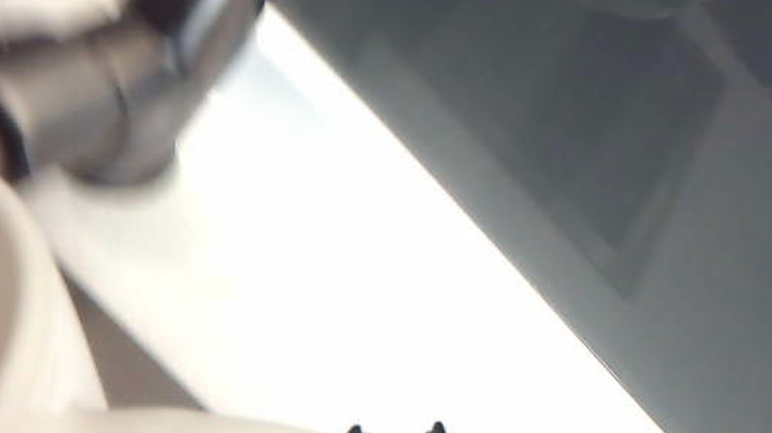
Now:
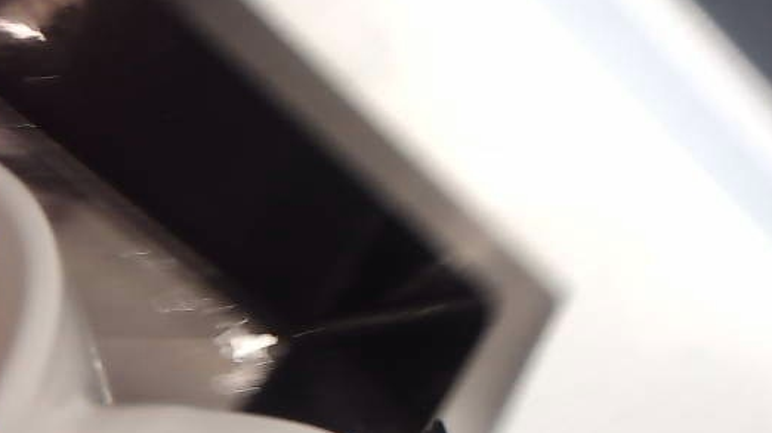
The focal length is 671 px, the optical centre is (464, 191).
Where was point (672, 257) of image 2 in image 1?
out of view
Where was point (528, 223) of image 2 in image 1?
out of view
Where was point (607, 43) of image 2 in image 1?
[517, 393]
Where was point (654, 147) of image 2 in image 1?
out of view
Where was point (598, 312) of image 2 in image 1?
out of view
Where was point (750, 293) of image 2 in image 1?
out of view
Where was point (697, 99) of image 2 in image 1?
out of view
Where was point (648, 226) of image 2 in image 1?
out of view
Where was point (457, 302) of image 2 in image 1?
out of view
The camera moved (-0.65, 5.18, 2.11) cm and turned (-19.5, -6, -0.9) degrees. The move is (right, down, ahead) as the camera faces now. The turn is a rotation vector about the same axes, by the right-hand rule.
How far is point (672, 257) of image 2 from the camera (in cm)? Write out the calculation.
Match in image 1: out of view, so can't triangulate
Depth ≈ 31.9 cm
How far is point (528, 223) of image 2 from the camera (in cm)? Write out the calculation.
Match in image 1: out of view, so can't triangulate
Depth ≈ 27.9 cm
